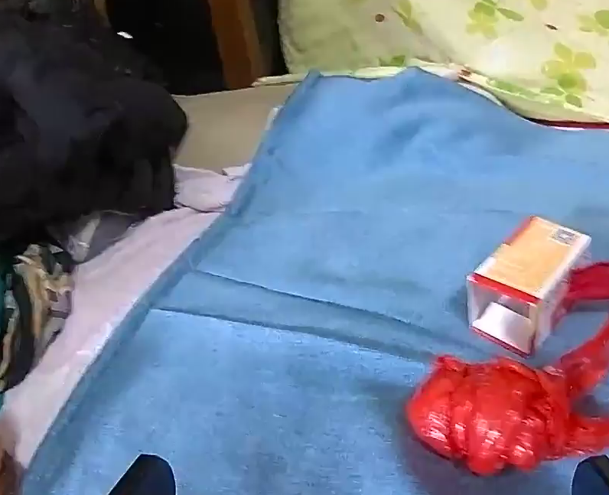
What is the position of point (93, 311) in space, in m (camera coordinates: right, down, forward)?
(-0.200, 0.053, 0.407)

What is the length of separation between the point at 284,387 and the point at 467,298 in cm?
13.6

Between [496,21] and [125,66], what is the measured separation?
0.622m

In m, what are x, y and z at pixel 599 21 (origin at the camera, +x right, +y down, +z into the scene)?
(0.507, -0.440, 0.656)

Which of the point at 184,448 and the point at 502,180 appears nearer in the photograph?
the point at 184,448

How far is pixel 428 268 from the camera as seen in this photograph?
1.117ft

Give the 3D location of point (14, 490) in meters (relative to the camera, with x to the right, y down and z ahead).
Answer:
(-0.198, 0.145, 0.233)

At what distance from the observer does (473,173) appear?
18.71 inches

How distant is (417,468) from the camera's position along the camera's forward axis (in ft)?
0.657

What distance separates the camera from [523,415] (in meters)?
0.179

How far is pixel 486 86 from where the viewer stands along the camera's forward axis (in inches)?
24.45

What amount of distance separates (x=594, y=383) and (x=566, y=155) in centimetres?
37.7

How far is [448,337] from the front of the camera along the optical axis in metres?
0.274

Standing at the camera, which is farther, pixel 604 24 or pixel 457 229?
pixel 604 24

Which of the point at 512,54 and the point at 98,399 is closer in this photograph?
the point at 98,399

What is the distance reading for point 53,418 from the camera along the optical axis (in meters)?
0.288

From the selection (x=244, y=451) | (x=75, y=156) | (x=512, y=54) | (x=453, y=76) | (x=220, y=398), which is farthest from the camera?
(x=512, y=54)

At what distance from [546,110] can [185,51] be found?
0.696 m

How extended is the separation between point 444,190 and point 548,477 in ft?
1.056

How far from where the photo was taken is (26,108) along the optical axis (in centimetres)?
40.7

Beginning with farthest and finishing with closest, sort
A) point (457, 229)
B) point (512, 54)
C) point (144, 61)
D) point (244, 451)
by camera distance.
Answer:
1. point (144, 61)
2. point (512, 54)
3. point (457, 229)
4. point (244, 451)

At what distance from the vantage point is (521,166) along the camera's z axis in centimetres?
46.9

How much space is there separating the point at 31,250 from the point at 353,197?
0.354 meters
